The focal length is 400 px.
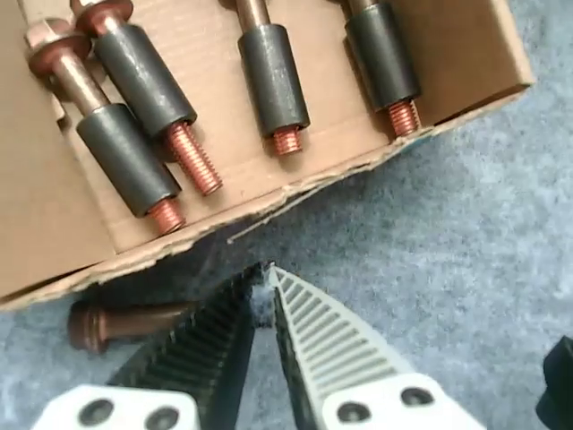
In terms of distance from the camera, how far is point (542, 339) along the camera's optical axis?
168mm

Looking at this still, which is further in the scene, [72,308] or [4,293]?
[72,308]

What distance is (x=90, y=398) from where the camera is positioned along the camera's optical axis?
72 millimetres

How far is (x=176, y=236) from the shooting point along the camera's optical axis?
0.378ft

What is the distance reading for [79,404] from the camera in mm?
71

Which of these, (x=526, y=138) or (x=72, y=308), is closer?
(x=72, y=308)

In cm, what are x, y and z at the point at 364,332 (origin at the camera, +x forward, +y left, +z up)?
(9.5, -1.8, -2.8)

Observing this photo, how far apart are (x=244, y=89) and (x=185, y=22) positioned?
0.104 feet

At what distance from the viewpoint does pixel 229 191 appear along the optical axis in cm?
14.9

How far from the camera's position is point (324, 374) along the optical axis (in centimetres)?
8.4

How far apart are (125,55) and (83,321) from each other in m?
0.087

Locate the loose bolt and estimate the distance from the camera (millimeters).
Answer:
(126,321), 134 millimeters

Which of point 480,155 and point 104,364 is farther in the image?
point 480,155

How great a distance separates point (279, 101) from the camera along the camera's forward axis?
137 mm

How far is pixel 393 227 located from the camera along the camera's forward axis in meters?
0.160

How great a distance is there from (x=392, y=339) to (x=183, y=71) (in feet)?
0.423

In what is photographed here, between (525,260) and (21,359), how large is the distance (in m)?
0.194

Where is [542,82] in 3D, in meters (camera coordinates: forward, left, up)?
(0.173, -0.109, 0.056)
